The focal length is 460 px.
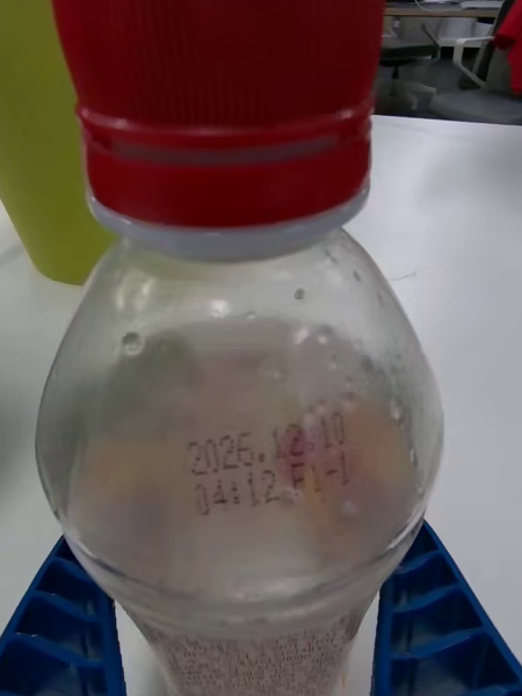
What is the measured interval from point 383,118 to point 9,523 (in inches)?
28.56

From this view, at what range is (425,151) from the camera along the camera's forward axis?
597mm

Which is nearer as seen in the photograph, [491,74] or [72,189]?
[72,189]

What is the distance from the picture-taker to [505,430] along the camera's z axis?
257 millimetres

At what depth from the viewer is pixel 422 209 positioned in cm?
46.8

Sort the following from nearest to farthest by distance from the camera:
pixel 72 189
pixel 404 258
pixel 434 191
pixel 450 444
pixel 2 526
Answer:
pixel 2 526 → pixel 450 444 → pixel 72 189 → pixel 404 258 → pixel 434 191

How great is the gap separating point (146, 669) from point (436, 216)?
17.35 inches

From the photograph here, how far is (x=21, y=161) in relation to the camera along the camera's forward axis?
1.001 ft

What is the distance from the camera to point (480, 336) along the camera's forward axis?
0.318 m

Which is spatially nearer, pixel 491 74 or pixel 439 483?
pixel 439 483

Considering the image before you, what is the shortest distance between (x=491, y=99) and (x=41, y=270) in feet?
8.057

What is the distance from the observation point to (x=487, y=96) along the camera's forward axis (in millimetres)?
2218

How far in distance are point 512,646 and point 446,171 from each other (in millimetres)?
506

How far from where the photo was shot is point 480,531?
0.701ft

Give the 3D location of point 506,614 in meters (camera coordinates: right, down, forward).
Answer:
(0.102, 0.111, 0.187)

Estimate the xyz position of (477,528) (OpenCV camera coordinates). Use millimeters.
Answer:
(103, 86, 215)

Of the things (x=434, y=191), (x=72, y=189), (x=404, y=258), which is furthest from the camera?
(x=434, y=191)

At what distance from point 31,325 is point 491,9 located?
297.2cm

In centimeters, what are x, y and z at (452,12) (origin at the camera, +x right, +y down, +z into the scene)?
(106.7, -186.7, 256.6)

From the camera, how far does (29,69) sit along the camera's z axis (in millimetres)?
262

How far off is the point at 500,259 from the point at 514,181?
0.183 meters

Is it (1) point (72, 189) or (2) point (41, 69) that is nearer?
(2) point (41, 69)

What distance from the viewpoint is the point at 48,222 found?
0.337 metres
